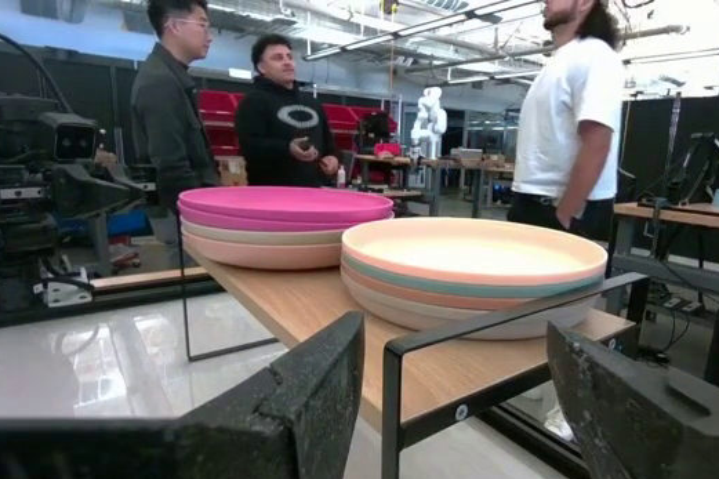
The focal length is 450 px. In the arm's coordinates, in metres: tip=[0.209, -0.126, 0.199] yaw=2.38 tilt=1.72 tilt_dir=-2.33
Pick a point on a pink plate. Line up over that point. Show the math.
Pink plate: at (280, 257)
Spot straight below the gripper: below the image
Error right in the image ≈ -0.106 m
Error up in the image ≈ 0.232 m
Image right, in the arm's axes = (cos(yaw), sin(yaw)) = (cos(2.38), sin(2.38)) = (-0.724, 0.690)
Image up, in the arm's axes = (-sin(yaw), cos(yaw)) = (-0.690, -0.724)
Move = error right × image right + error up × image up = -0.106 × (-0.724, 0.690) + 0.232 × (-0.690, -0.724) = (-0.083, -0.241) m
New position = tip + move = (0.209, -0.126) + (-0.083, -0.241) = (0.126, -0.367) m
Length of the move = √((-0.083)² + (-0.241)²) = 0.255 m
Lined up to begin with (within 0.02 m)? 0.255 ≥ 0.02, so no
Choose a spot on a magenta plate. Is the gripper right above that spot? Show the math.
Magenta plate: at (203, 218)
Spot straight below the gripper: below the image
Error right in the image ≈ -0.168 m
Error up in the image ≈ 0.241 m
Image right, in the arm's axes = (cos(yaw), sin(yaw)) = (cos(2.38), sin(2.38)) = (-0.724, 0.690)
Image up, in the arm's axes = (-sin(yaw), cos(yaw)) = (-0.690, -0.724)
Move = error right × image right + error up × image up = -0.168 × (-0.724, 0.690) + 0.241 × (-0.690, -0.724) = (-0.045, -0.290) m
New position = tip + move = (0.209, -0.126) + (-0.045, -0.290) = (0.164, -0.416) m
Length of the move = √((-0.045)² + (-0.290)²) = 0.293 m
Lined up (within 0.02 m)? 0.293 ≥ 0.02, so no
